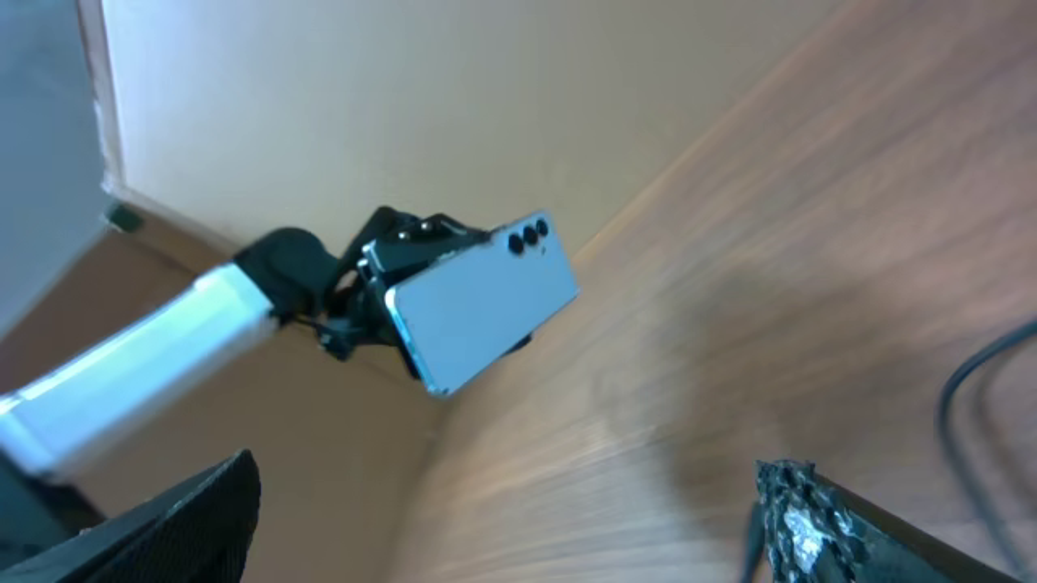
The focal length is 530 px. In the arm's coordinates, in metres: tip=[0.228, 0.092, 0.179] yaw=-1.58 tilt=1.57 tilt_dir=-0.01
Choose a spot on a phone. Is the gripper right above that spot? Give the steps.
Phone: pixel (473, 305)
Spot straight below the gripper: below the picture
Offset right in the picture ~ -0.073 m
Offset up in the picture ~ 0.216 m
Picture right, in the arm's axes = (cos(yaw), sin(yaw)) = (cos(-1.58), sin(-1.58)) = (-0.009, -1.000)
Picture up, in the arm's axes = (-sin(yaw), cos(yaw)) = (1.000, -0.009)
Move = offset right * picture right + offset up * picture up = -0.073 * (-0.009, -1.000) + 0.216 * (1.000, -0.009) = (0.217, 0.071) m
Goal = tip + move = (0.228, 0.092) + (0.217, 0.071) = (0.445, 0.163) m
Length of the move = sqrt(0.217**2 + 0.071**2) = 0.228 m
Lined up (within 0.02 m)? 0.228 >= 0.02, so no
